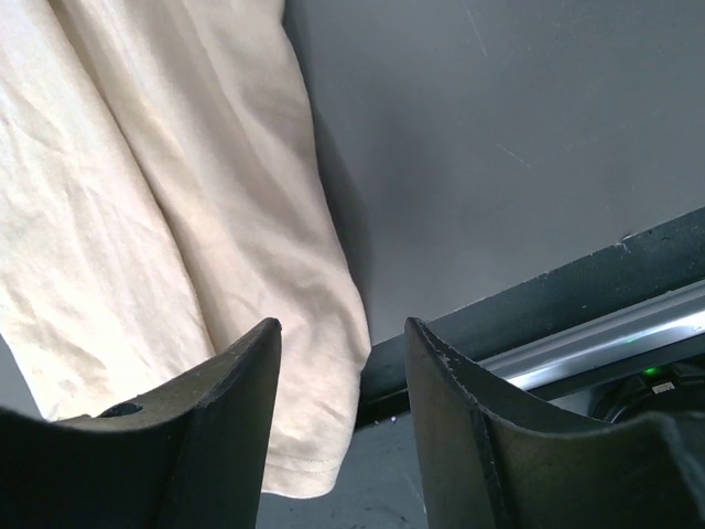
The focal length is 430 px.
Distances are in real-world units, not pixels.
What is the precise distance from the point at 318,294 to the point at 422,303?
46 mm

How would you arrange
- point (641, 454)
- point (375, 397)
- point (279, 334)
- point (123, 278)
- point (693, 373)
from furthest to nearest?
point (375, 397), point (123, 278), point (693, 373), point (279, 334), point (641, 454)

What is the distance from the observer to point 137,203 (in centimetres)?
19.3

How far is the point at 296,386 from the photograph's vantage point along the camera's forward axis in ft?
0.691

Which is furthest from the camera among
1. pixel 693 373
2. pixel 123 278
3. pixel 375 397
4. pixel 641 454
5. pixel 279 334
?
pixel 375 397

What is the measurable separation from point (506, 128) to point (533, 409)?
0.113 metres

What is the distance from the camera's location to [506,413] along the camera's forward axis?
7.2 cm

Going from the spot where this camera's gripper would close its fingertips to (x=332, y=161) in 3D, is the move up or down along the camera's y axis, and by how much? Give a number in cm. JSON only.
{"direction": "up", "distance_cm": 6.3}

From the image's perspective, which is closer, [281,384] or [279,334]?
[279,334]

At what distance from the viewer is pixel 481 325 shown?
0.651ft

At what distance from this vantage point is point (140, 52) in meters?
0.171

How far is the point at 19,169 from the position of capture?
0.200 metres

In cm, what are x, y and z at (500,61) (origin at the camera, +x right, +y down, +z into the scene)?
(5.1, -7.1, 14.8)

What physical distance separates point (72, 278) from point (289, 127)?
13.4cm

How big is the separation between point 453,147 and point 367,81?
0.040 metres

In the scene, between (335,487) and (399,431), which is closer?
(399,431)

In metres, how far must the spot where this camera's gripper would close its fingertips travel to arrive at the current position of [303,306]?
0.050

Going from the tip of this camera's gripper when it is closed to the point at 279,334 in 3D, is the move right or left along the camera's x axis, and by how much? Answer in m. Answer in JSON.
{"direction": "left", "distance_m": 0.020}

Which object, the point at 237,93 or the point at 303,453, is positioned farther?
the point at 303,453

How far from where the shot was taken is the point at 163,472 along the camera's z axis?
0.054m

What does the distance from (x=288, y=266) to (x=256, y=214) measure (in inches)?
1.04

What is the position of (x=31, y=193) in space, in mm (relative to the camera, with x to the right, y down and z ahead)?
(-154, -36, 205)

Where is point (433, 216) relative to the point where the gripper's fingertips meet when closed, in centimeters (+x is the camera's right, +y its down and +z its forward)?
(3.6, -4.1, 2.5)

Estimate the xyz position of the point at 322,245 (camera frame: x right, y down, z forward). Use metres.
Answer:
(-0.013, -0.010, 0.188)

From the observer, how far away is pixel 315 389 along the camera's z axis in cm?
21.0

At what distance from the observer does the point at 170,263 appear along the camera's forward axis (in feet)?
0.638
